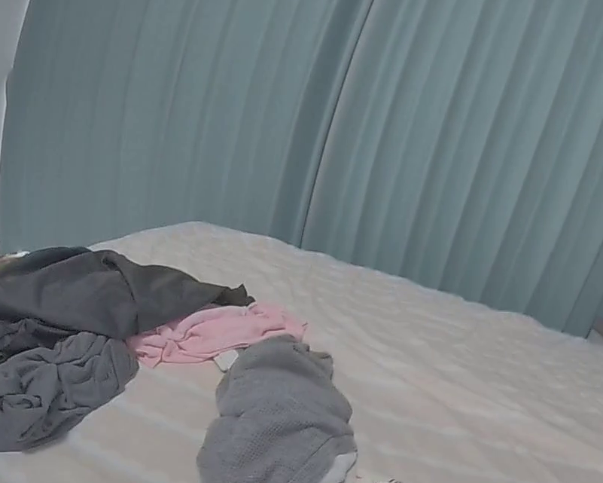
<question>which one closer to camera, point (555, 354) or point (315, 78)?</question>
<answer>Point (555, 354)</answer>
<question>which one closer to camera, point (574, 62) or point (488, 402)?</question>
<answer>Point (488, 402)</answer>
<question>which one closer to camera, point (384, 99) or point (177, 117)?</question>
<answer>Point (384, 99)</answer>
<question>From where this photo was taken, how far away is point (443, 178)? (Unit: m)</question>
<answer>Approx. 1.44 meters</answer>
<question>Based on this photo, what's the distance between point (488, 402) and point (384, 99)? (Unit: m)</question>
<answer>Approx. 1.22 meters</answer>
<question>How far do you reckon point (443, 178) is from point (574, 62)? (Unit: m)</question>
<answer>Approx. 0.69 meters</answer>
